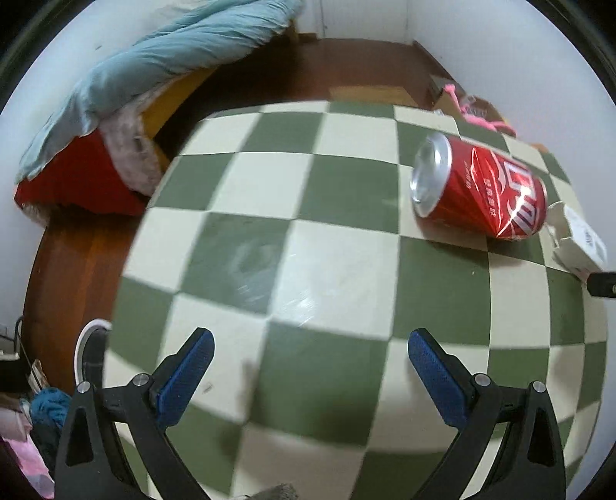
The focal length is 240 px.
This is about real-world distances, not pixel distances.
Question: How far are point column 348, row 62 and point column 307, row 292 from each other?
Answer: 170.1 cm

Question: Depth to point column 348, row 62, please.
Answer: 115.3 cm

Question: How far does point column 201, row 254 lie from the point of view of this shot?
Answer: 16.9 cm

Question: the depth at point column 314, row 125?
Answer: 21.6 cm

Question: Quick one: point column 452, row 314 or point column 273, row 140, which is farther out from the camera?
Answer: Point column 273, row 140

Question: If you stretched a string from point column 273, row 140 straight to point column 314, row 125, how long would it be?
Answer: 4.6 cm

Question: Depth estimate for point column 277, row 422, please.
Answer: 12.0 cm

